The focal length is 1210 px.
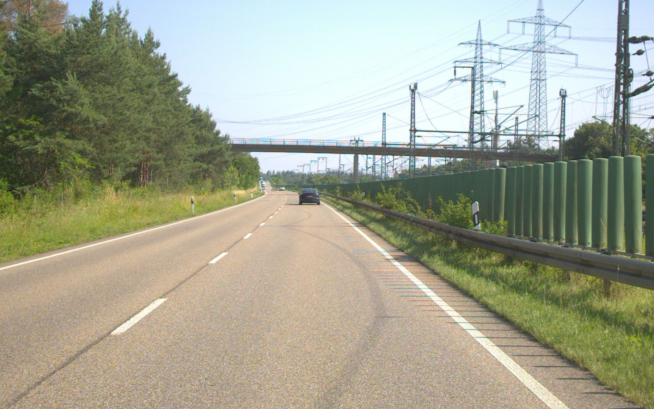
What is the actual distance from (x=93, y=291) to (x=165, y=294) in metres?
1.22

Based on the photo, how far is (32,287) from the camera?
18.4 m

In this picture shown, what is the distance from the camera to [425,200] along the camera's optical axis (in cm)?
4037

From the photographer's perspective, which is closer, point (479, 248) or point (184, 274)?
point (184, 274)

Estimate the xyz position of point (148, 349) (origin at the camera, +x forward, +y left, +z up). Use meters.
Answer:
(11.31, 1.67, -1.35)

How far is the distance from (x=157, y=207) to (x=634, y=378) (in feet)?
171

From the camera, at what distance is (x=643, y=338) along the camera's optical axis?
11509 millimetres

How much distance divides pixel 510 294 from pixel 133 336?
19.1 ft

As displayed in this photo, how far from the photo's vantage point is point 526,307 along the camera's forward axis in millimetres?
14328

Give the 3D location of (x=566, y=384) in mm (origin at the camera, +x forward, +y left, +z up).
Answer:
(9523, -1886, -1410)

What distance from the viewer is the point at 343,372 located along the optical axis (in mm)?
10022

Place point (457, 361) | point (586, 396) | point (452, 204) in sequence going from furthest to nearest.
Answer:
point (452, 204), point (457, 361), point (586, 396)

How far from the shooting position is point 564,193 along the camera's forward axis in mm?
18678

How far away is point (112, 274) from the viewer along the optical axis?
20.9 m

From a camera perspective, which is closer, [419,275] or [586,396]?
[586,396]

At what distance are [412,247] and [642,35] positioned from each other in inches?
889

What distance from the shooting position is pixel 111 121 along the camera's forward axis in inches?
2396

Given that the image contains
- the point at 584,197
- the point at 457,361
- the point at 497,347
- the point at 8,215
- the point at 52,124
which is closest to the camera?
the point at 457,361

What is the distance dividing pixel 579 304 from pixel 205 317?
4725 millimetres

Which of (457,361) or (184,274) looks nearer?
(457,361)

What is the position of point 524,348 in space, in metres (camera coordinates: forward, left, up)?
(11.71, -1.91, -1.38)

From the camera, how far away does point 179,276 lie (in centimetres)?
2007

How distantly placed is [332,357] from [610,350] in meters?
2.50
